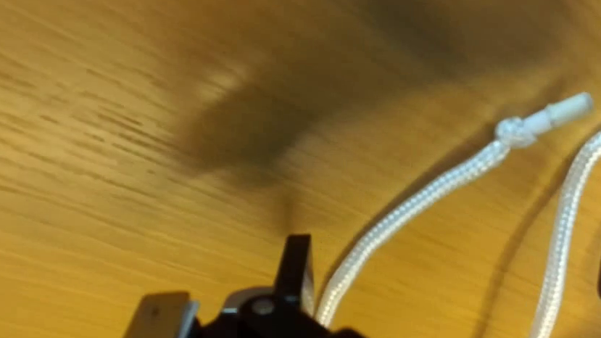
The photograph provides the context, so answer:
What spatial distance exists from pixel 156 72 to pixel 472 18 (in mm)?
83

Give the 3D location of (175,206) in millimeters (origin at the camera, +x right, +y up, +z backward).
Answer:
(-35, -11, -158)

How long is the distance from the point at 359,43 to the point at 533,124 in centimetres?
6.1

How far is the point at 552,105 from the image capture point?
15.6cm

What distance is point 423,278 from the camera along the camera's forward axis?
18.5 centimetres

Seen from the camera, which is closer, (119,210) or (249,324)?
(249,324)

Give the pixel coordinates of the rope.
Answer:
(557, 255)

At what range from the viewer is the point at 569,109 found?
156 millimetres

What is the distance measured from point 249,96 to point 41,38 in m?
0.05

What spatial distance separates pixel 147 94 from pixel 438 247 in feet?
0.34

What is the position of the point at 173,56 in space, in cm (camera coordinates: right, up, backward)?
(-3.1, 2.7, -13.8)

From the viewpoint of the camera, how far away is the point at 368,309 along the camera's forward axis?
19.0 cm

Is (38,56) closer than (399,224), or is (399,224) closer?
(38,56)

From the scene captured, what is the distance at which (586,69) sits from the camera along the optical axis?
0.500ft

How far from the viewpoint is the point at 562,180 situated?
0.566 feet

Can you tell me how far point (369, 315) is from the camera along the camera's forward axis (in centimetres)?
19.2

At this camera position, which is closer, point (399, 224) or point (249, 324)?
point (249, 324)

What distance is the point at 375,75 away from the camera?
0.15 meters
